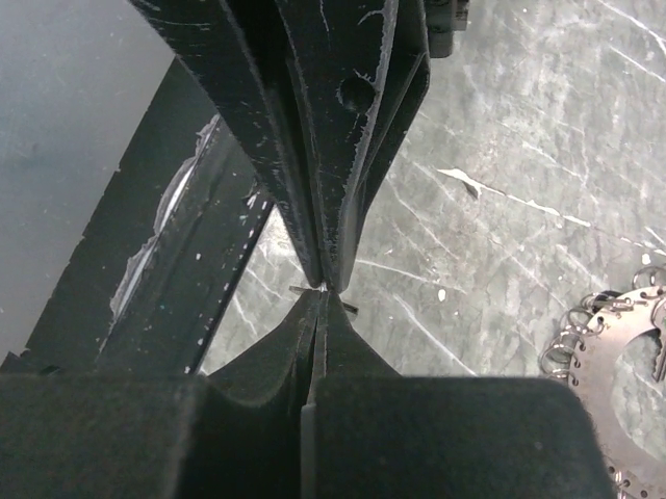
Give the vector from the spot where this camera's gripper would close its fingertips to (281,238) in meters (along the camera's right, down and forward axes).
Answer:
(-0.032, -0.026, 0.174)

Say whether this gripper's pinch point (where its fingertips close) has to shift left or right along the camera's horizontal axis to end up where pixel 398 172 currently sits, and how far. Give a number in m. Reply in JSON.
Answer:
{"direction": "right", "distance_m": 0.052}

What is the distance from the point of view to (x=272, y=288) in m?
0.32

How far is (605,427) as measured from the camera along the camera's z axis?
28.2cm

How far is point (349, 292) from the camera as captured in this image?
313mm

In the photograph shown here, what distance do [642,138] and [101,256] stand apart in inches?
15.73

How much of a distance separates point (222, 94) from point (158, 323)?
0.813ft

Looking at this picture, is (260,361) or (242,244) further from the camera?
(242,244)

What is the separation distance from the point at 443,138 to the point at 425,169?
2.8 cm

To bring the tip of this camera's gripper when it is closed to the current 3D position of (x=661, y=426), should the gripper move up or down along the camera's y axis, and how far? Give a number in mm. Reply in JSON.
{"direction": "down", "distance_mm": 96}

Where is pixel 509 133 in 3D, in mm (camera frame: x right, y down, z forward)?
(129, -85, 329)

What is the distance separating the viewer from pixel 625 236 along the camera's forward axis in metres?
0.31

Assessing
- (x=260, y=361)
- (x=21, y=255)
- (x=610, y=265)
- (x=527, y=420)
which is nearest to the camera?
(x=527, y=420)

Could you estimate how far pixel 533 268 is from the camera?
0.31 m

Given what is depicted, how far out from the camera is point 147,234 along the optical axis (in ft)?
1.06

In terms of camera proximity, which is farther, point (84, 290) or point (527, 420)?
point (84, 290)

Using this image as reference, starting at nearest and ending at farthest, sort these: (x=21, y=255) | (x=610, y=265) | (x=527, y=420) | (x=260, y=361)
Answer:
1. (x=527, y=420)
2. (x=260, y=361)
3. (x=610, y=265)
4. (x=21, y=255)

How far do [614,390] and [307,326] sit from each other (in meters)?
0.27

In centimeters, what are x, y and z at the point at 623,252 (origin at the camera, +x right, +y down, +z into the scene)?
(20.1, 0.2, 30.8)

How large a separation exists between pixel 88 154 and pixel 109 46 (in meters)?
0.09

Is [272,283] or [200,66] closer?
[200,66]

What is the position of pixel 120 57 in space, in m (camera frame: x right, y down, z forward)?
(-0.168, -0.152, 0.355)

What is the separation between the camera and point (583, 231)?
31.2cm

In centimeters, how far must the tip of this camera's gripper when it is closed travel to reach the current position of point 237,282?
18.0

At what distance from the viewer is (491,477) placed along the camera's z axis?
0.095ft

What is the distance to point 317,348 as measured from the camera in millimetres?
96

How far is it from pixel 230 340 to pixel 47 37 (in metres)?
0.29
